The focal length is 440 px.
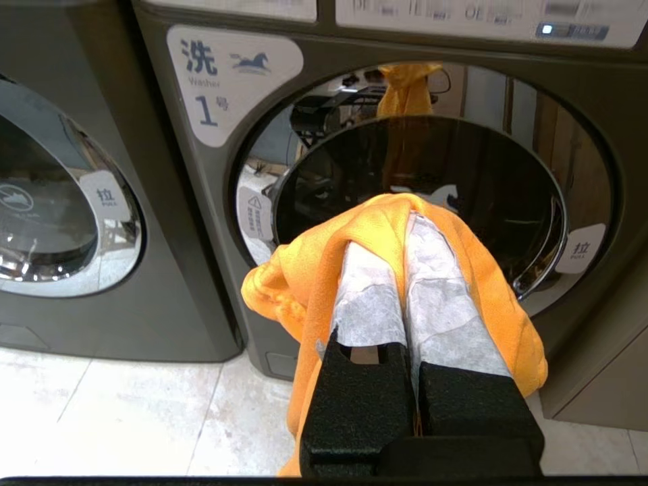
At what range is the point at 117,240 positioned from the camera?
778 mm

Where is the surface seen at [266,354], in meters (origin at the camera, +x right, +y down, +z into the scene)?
(-0.130, 0.252, 1.013)

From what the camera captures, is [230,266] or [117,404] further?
[117,404]

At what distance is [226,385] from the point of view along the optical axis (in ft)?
3.63

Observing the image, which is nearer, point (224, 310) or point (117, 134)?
point (117, 134)

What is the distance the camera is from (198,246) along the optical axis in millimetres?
821

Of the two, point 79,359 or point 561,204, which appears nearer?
point 561,204

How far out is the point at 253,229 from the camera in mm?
679

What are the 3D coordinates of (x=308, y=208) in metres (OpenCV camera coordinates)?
(-0.021, -0.049, 0.633)

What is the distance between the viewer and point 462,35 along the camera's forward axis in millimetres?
405

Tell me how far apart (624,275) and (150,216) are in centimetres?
79.2

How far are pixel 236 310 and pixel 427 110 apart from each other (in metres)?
0.60

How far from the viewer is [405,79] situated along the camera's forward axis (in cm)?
45.9

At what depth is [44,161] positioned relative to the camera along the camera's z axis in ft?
2.20

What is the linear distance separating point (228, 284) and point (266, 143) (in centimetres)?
37.4

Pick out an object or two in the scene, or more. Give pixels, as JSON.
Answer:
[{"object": "orange garment", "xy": [303, 283]}]

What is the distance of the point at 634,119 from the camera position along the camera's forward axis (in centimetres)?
44.7

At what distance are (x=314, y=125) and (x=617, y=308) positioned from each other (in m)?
0.63
